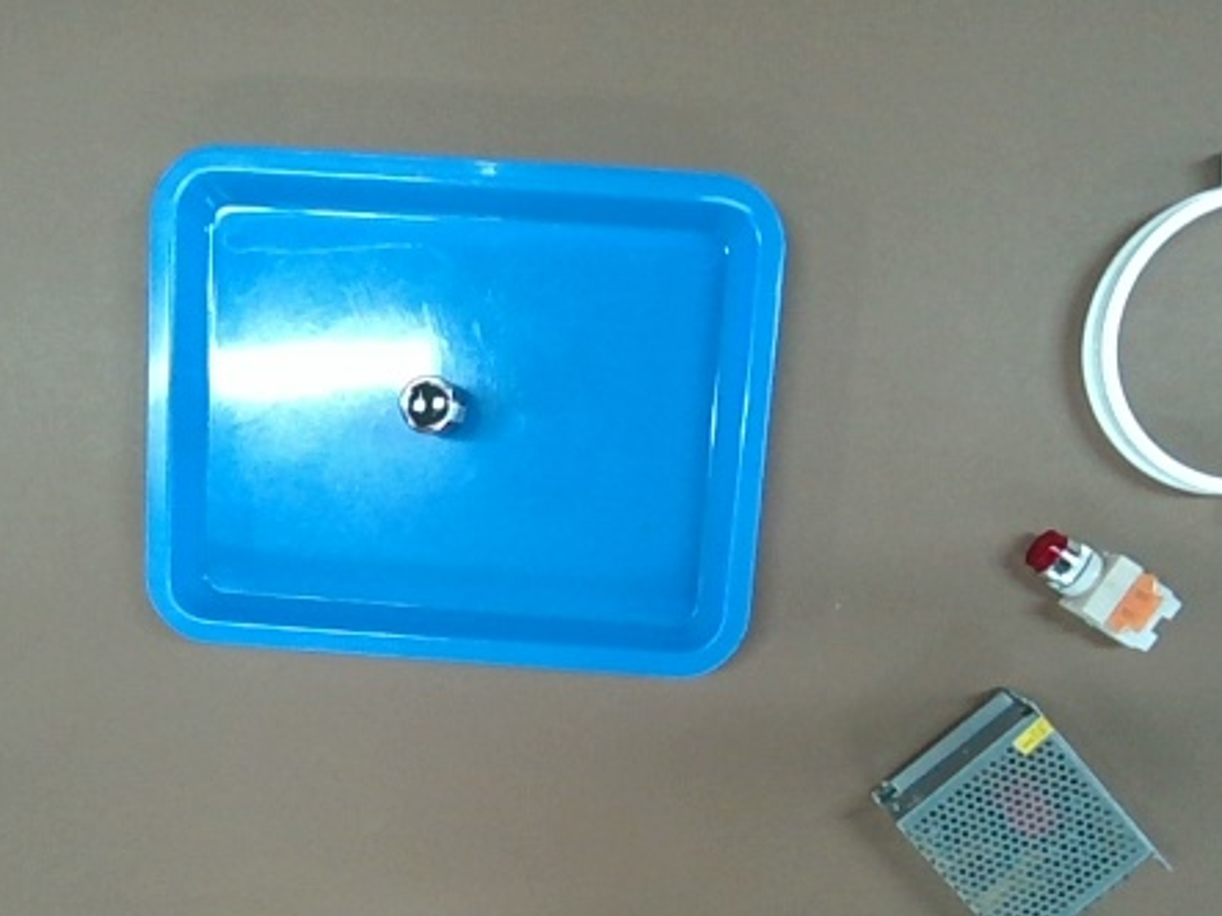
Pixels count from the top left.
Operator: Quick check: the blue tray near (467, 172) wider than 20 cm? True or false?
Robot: True.
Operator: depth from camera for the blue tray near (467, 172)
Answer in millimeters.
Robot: Estimated at 553 mm.
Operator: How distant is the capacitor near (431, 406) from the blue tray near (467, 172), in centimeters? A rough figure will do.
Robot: Approximately 12 cm.
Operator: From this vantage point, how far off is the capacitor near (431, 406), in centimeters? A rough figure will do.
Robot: It's about 55 cm away.
